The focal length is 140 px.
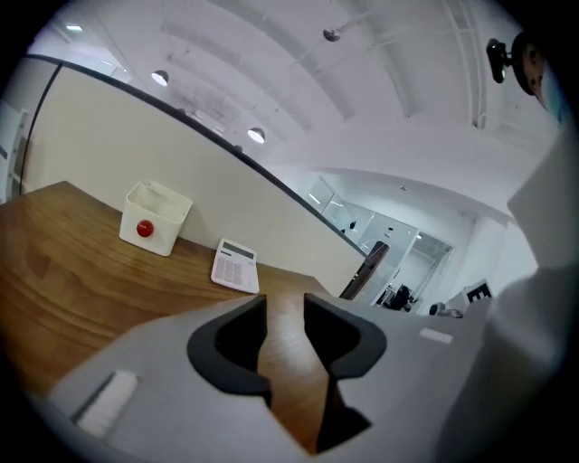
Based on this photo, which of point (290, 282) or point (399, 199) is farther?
point (399, 199)

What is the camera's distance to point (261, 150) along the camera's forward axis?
4.104m

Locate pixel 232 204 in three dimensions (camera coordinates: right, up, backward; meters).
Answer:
(-0.147, 0.068, -0.343)

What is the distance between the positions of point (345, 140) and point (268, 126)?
2.362 m

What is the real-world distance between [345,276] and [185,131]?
3.518ft

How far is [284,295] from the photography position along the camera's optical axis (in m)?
0.380

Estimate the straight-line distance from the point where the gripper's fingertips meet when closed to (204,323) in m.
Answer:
0.073

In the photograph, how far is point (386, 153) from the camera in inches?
74.59

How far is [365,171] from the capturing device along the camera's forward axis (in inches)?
85.81

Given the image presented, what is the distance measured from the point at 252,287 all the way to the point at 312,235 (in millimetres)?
323

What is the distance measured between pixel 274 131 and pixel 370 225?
152.13 inches

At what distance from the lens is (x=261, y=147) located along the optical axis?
4.036 metres

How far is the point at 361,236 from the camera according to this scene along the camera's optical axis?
3294mm

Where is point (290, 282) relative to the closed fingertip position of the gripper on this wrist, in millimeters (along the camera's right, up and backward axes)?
(4, -137, -369)

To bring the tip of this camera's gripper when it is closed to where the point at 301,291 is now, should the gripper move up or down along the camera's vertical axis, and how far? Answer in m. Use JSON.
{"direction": "down", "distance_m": 0.166}

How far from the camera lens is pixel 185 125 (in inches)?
8.29

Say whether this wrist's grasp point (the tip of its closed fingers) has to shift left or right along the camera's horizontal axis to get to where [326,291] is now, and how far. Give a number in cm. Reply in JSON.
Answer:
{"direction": "right", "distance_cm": 17.1}

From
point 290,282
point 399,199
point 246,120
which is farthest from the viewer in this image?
point 246,120

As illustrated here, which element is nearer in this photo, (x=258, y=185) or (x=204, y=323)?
(x=204, y=323)

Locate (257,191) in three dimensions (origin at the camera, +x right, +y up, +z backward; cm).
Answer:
(-8.3, 10.8, -36.3)

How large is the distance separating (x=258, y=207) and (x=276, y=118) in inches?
160.87

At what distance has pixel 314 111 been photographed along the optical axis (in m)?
2.585

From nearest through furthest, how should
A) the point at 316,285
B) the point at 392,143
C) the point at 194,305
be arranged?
the point at 194,305
the point at 316,285
the point at 392,143

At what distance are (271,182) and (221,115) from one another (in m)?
4.796

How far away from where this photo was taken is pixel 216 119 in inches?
130.34

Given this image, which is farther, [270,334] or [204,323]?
[270,334]

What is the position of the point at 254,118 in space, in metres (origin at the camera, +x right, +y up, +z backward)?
(-0.953, 3.271, -3.253)
